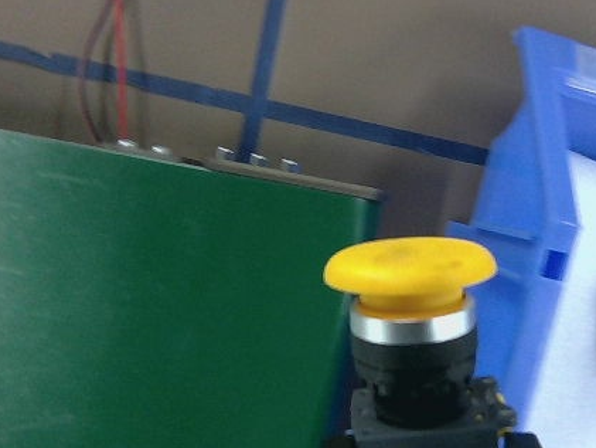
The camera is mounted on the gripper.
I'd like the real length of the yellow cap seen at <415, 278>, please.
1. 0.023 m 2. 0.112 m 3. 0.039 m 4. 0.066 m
3
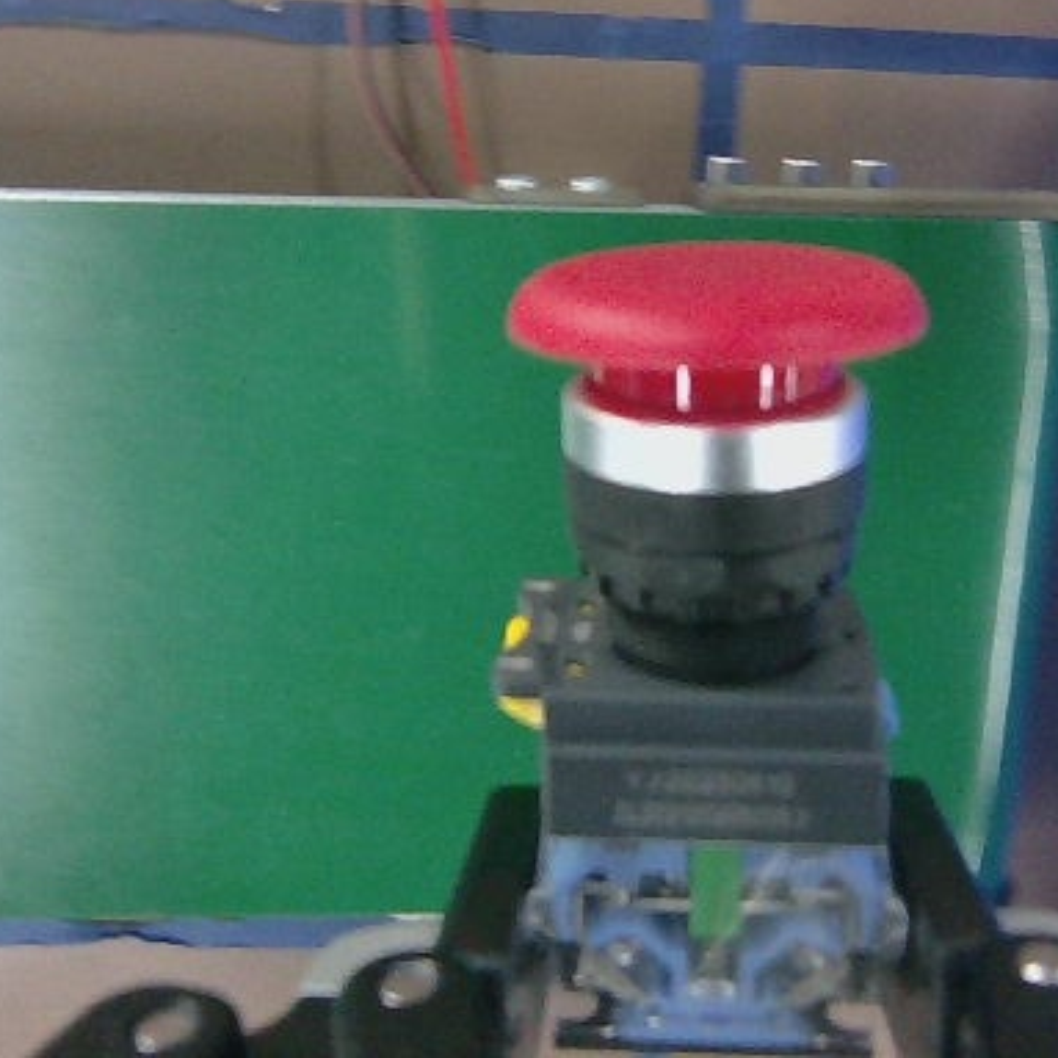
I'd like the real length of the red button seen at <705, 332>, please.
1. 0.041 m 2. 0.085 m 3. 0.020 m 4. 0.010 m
1
